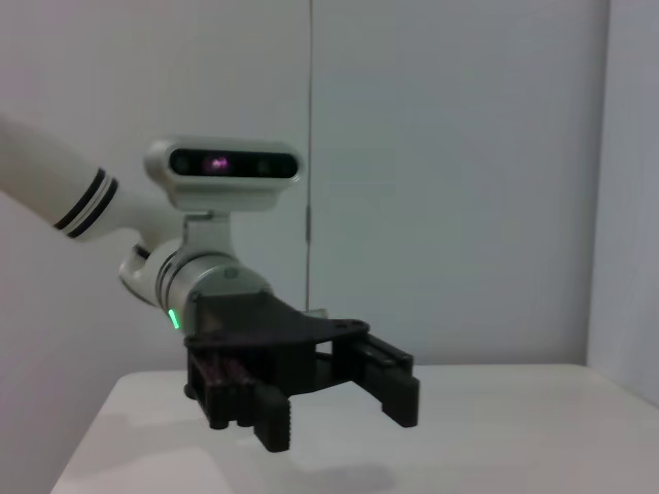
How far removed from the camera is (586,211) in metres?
0.81

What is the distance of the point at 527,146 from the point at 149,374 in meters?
0.55

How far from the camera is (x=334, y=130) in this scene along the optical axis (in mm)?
772

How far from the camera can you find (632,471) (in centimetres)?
54.0

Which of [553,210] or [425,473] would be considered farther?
[553,210]

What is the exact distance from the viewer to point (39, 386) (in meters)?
0.78

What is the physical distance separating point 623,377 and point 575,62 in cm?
38.7

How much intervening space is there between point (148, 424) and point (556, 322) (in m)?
0.53

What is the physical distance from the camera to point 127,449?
1.842 feet

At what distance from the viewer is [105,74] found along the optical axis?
0.73 m

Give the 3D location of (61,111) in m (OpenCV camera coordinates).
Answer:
(-0.320, -0.160, 0.732)

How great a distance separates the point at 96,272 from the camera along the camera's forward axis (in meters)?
0.76

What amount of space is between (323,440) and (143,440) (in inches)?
6.52

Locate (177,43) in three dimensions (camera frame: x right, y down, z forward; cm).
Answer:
(-18.7, -24.2, 74.0)

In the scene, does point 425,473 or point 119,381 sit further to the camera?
point 119,381

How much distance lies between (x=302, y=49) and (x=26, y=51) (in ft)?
1.04

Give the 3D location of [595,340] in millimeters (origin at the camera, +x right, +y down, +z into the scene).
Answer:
(323, 114, 783)

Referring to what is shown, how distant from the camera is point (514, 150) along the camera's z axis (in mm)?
795

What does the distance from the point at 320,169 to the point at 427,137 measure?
0.14m

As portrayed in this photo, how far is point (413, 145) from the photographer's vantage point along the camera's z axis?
78.4 cm
